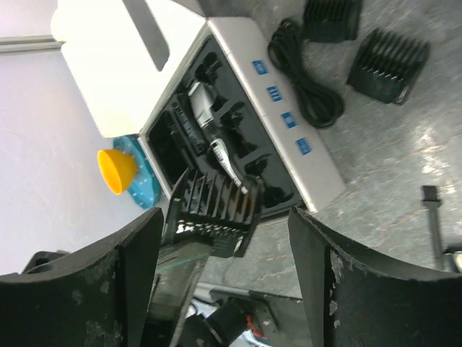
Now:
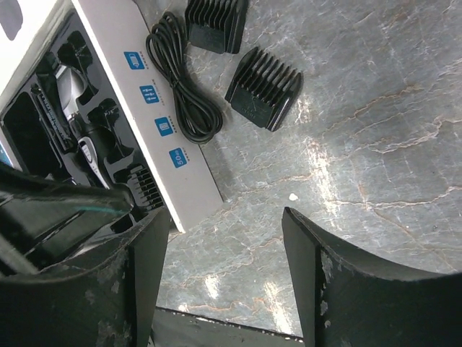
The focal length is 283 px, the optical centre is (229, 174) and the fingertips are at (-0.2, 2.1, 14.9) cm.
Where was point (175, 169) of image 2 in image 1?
[302, 157]
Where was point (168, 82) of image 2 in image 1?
[289, 79]
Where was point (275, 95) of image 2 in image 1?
[401, 69]
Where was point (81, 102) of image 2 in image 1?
[215, 109]
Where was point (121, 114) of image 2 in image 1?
[249, 115]
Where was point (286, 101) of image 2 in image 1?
[413, 73]
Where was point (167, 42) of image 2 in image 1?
[287, 44]
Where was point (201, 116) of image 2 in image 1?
[323, 104]
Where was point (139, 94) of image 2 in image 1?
[266, 95]
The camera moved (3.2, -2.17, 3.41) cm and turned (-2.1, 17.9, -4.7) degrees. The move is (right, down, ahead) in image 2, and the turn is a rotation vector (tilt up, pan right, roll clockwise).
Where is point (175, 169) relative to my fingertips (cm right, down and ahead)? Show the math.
Match in image 1: (302, 157)
Lens distortion: small
Without the rotation = (302, 157) rotated by (2.1, -17.9, 4.7) degrees = (214, 149)
Disparity in x = 214 − 175 = 39 px
Pixels from centre = 214 − 229 = -15 px
Depth = (focal length × move right − pixels from centre × move ahead) ÷ disparity = (283 × 3.2 − (-15) × 3.41) ÷ 39 = (905.6 − (-51.15)) ÷ 39 = 956.75 ÷ 39 = 24.5 cm
Right of the camera = (x − centre x) × depth ÷ focal length = (175 − 229) × 24.5 ÷ 283 = -4.7 cm
Down from the camera = (y − centre y) × depth ÷ focal length = (169 − 174) × 24.5 ÷ 283 = -0.4 cm
From the fingertips = (right, down, depth) − fingertips = (-4.7, -0.4, 24.5) − (-0.2, 2.1, 14.9) = (-4.5, -2.5, 9.6) cm
Between the fingers? no
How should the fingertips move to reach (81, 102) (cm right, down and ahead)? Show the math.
Match in image 1: (215, 109)
Lens distortion: small
Without the rotation = (215, 109) rotated by (2.1, -17.9, 4.7) degrees = (128, 88)
Disparity in x = 128 − 81 = 47 px
Pixels from centre = 128 − 229 = -101 px
Depth = (focal length × move right − pixels from centre × move ahead) ÷ disparity = (283 × 3.2 − (-101) × 3.41) ÷ 47 = (905.6 − (-344.41)) ÷ 47 = 1250.01 ÷ 47 = 26.6 cm
Right of the camera = (x − centre x) × depth ÷ focal length = (81 − 229) × 26.6 ÷ 283 = -13.9 cm
Down from the camera = (y − centre y) × depth ÷ focal length = (102 − 174) × 26.6 ÷ 283 = -6.8 cm
From the fingertips = (right, down, depth) − fingertips = (-13.9, -6.8, 26.6) − (-0.2, 2.1, 14.9) = (-13.7, -8.9, 11.7) cm
Between the fingers? no
